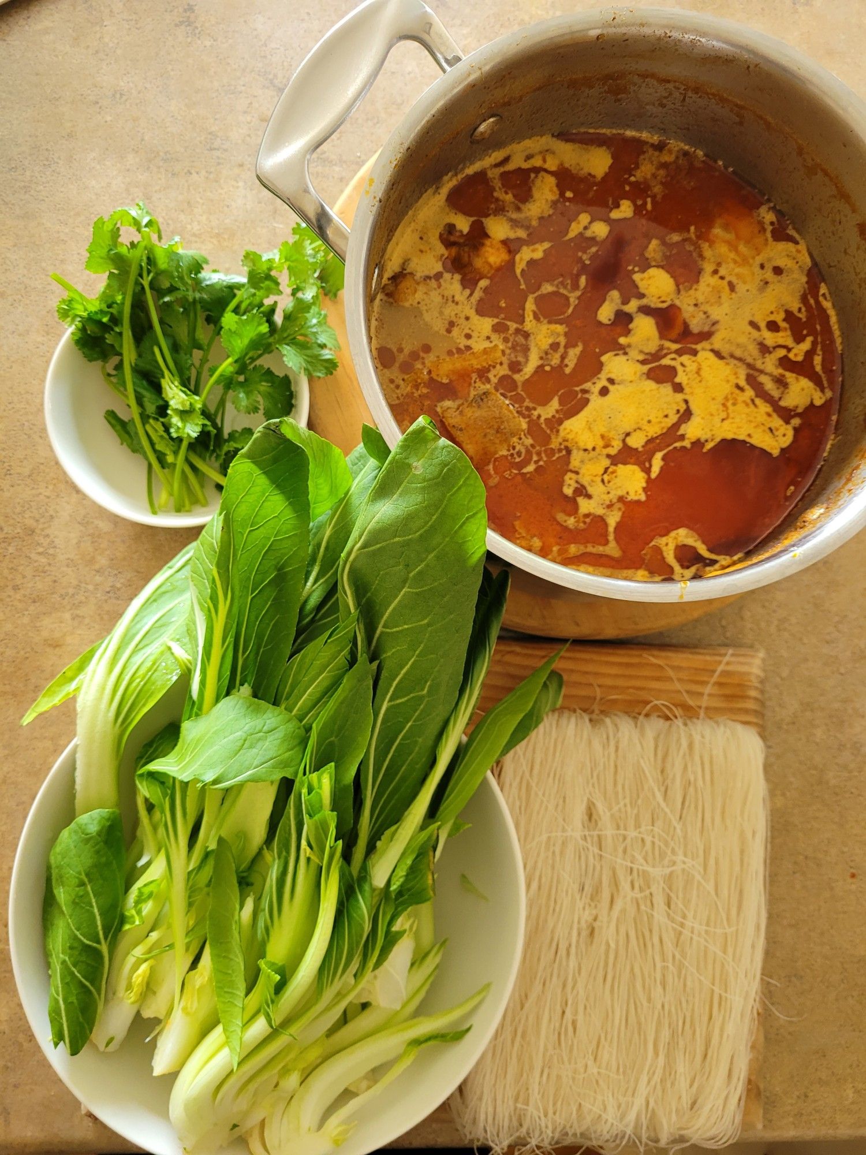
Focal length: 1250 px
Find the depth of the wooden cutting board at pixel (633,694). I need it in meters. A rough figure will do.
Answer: 0.67 meters
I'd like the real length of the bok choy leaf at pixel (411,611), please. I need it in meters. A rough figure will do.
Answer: 0.18 meters
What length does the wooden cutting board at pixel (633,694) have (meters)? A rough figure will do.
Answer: 0.28 meters
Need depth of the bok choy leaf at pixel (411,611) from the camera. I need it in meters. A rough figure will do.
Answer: 0.51 meters
